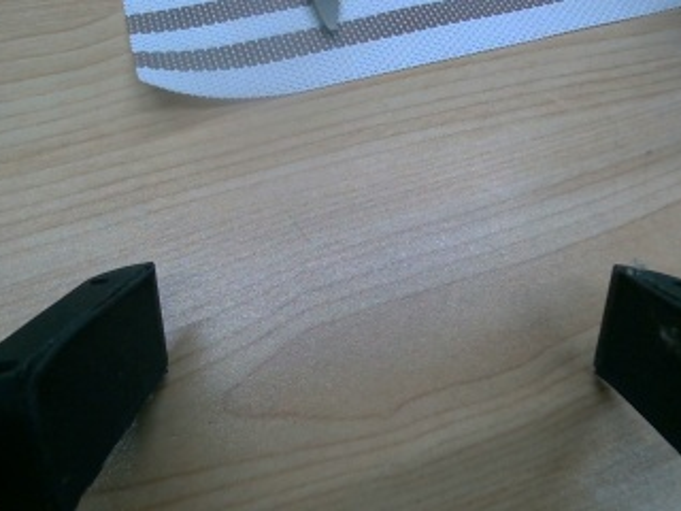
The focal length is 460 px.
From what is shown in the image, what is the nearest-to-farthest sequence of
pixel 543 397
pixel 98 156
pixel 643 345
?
pixel 643 345, pixel 543 397, pixel 98 156

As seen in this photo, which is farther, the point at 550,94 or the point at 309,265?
the point at 550,94

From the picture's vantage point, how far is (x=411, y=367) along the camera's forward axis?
9.8cm

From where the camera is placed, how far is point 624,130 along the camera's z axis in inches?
5.18

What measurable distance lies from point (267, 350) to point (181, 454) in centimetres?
2.6

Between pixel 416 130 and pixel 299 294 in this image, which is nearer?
pixel 299 294

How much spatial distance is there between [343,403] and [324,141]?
0.069 m

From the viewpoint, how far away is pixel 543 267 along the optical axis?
0.362ft

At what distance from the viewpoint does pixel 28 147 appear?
12.1cm

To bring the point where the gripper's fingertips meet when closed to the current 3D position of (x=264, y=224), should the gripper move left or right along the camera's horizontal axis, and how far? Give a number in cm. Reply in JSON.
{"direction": "left", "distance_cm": 2.7}

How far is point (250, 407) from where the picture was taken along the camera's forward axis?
0.093 metres

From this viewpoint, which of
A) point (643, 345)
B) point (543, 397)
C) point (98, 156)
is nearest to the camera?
point (643, 345)

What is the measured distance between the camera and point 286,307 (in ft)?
0.339

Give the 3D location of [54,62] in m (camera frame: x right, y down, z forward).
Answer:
(-0.085, -0.057, 0.135)

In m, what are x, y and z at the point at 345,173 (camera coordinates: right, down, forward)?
(0.001, -0.021, 0.121)

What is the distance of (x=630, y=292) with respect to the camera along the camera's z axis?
0.257 feet

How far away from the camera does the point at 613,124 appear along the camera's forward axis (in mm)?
133

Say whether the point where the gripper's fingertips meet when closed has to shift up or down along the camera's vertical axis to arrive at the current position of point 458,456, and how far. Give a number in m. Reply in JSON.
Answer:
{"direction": "down", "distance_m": 0.032}

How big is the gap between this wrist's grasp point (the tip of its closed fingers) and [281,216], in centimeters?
2.9

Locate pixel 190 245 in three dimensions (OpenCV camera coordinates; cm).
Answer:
(-3.6, -0.2, 10.9)

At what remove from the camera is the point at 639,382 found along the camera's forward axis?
7.8 cm

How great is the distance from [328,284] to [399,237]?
0.021 metres

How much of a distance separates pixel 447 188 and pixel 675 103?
0.079m

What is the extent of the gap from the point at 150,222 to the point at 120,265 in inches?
0.50

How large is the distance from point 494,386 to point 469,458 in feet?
0.052

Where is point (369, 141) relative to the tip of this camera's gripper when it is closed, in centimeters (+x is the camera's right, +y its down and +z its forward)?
(0.0, -3.9, 1.2)
